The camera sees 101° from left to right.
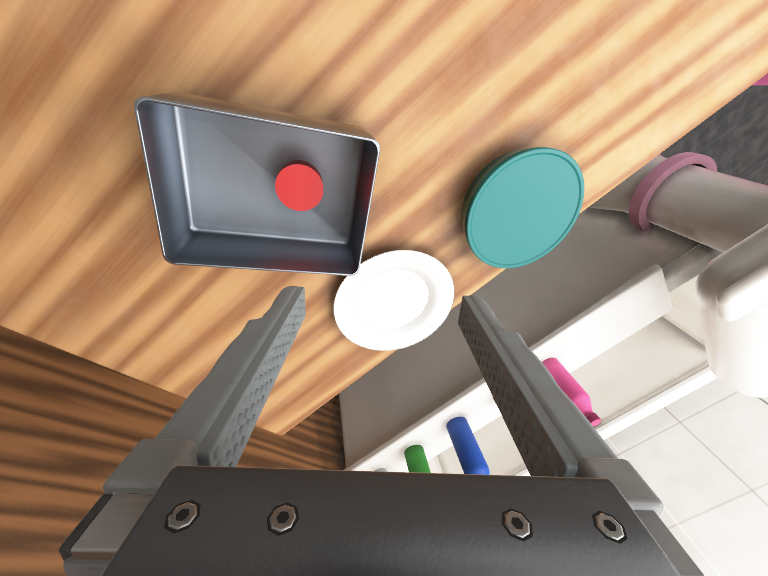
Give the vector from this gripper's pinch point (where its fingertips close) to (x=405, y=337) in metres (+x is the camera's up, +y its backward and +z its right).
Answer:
(-0.074, -0.369, 0.037)

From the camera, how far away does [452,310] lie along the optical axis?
1.464 m

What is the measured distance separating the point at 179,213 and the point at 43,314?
25.0 cm

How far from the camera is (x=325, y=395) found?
603 millimetres

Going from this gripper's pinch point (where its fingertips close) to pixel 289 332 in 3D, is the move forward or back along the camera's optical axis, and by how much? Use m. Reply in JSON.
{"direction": "back", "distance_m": 0.031}

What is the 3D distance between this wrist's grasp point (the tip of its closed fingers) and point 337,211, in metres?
0.268

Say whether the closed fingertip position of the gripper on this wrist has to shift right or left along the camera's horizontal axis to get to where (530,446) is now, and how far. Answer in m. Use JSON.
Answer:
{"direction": "right", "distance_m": 0.042}

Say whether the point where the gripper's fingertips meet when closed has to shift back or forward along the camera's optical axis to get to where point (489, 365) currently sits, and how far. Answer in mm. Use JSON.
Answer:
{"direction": "back", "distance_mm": 46}

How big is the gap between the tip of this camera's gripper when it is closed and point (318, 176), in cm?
23.8

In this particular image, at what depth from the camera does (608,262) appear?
43.85 inches

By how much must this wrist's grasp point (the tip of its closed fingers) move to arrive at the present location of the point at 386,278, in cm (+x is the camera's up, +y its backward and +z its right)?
(2.3, -30.8, 0.4)

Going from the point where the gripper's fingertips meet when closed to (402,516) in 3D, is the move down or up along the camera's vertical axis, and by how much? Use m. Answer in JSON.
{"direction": "down", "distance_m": 0.027}

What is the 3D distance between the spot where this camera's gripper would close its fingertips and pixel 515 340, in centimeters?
6.8

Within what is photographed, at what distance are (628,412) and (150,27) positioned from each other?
1948mm

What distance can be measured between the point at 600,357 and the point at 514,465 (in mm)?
721

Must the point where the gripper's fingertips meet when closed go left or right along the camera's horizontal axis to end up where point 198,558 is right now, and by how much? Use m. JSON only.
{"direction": "left", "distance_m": 0.025}

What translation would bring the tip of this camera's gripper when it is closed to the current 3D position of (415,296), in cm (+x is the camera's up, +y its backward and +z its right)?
(-0.4, -33.8, 5.0)

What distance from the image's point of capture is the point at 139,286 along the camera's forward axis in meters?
0.413

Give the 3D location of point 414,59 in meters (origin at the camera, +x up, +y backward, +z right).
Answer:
(0.240, -0.335, 0.032)

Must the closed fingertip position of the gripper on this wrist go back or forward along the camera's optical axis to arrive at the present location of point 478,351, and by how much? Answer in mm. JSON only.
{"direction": "back", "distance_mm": 33}
